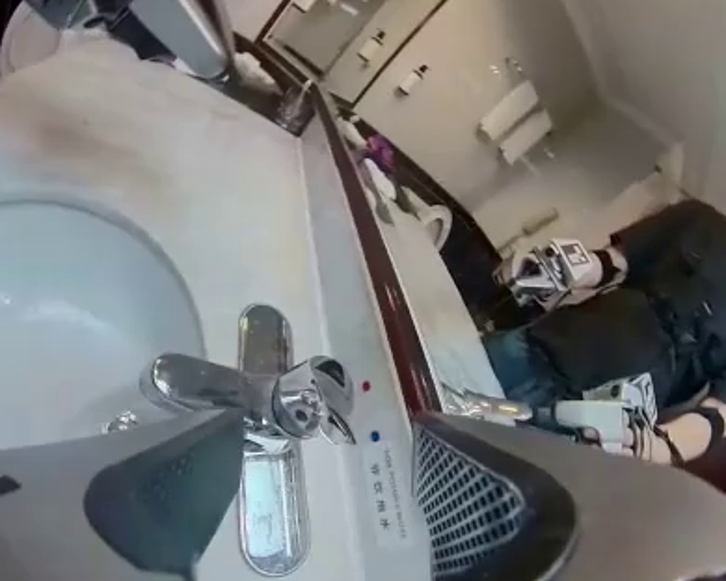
Q: Give me the depth of the chrome faucet at (263, 397).
(1) 88 cm
(2) 41 cm
(3) 19 cm
A: (3)
Q: What distance separates pixel (548, 373) from pixel (252, 382)?
(1) 106 cm
(2) 72 cm
A: (2)
Q: Say the depth of pixel (548, 373).
(1) 100 cm
(2) 64 cm
A: (2)
